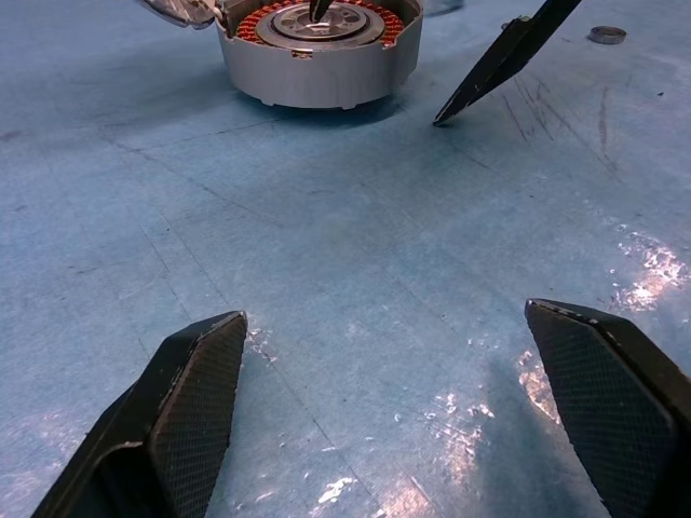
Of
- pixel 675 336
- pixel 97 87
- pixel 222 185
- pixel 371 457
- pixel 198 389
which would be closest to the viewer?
pixel 198 389

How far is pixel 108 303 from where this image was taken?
0.414ft

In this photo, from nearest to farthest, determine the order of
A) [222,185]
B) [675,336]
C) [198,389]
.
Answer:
1. [198,389]
2. [675,336]
3. [222,185]

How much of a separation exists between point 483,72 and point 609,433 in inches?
5.64

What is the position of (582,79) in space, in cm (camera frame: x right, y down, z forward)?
(12.8, -10.1, 22.7)

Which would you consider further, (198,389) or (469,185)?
(469,185)

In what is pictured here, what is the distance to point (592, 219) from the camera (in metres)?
0.153

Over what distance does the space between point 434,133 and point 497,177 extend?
0.038 metres

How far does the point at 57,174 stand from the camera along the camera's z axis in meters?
0.166

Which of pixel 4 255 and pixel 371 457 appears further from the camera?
pixel 4 255

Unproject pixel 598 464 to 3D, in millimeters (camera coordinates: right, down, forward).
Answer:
(47, 37, 78)

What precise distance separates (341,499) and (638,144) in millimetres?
192

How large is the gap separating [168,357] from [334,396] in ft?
0.153

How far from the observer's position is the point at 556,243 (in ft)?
0.475

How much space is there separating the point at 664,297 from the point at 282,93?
0.523 feet

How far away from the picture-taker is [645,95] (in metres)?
0.216

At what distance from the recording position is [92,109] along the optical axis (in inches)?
7.80

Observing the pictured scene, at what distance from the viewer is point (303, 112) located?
19.8 cm

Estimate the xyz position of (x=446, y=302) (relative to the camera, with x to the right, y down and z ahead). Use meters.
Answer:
(0.030, 0.011, 0.128)

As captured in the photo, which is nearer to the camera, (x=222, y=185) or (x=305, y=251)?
(x=305, y=251)

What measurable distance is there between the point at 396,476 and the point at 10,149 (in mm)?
199

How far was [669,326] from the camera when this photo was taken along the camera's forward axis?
124mm

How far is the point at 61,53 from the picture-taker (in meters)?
0.237
